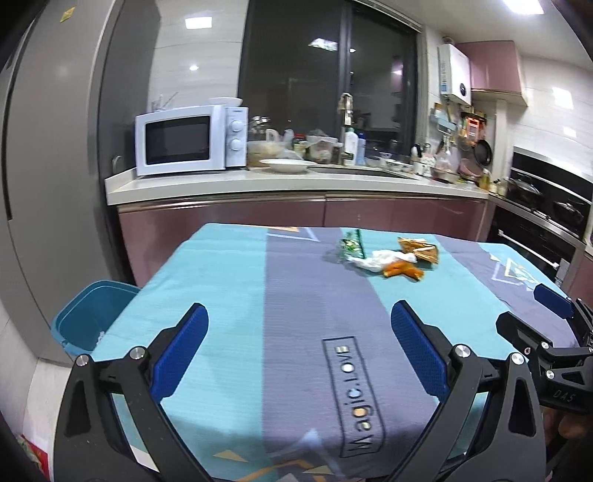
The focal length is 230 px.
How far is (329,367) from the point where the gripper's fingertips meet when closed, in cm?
12.9

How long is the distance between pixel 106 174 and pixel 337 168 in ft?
3.664

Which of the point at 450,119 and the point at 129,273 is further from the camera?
the point at 450,119

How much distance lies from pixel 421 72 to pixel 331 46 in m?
0.870

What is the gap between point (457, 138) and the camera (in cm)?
163.4

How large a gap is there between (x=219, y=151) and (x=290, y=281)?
0.606 m

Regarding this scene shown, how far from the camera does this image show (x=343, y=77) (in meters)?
1.249

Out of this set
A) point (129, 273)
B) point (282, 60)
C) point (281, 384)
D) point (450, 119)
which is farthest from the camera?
point (450, 119)

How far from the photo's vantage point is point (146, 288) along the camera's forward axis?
29.2cm

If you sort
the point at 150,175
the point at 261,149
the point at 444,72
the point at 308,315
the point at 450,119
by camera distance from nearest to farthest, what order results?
the point at 308,315 < the point at 150,175 < the point at 261,149 < the point at 444,72 < the point at 450,119

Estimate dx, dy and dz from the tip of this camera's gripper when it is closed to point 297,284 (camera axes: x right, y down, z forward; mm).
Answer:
(-1, 31, 213)

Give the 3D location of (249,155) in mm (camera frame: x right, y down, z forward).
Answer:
(-220, -389, 985)

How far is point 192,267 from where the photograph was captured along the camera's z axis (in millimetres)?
361

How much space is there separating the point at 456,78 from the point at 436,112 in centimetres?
46.4

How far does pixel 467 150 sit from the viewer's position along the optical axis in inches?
64.83

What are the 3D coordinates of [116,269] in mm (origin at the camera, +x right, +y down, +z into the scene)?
(-624, 99, 600)

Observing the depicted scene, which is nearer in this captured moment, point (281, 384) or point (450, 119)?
point (281, 384)

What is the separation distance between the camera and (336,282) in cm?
35.2

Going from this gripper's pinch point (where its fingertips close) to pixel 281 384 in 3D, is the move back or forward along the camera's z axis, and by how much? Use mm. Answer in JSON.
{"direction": "forward", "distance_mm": 57}

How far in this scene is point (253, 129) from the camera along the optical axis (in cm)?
107.5

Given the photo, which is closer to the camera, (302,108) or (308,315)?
(308,315)

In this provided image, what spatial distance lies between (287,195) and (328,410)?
66.1cm

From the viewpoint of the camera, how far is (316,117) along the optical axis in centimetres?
131.6

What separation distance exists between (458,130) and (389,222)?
1.609 metres

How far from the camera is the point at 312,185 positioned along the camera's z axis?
755 millimetres

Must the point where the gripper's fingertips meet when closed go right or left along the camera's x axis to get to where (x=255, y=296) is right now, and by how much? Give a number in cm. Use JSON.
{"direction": "left", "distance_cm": 5.8}

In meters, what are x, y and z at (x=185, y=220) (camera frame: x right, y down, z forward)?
(-0.350, -0.063, 0.654)
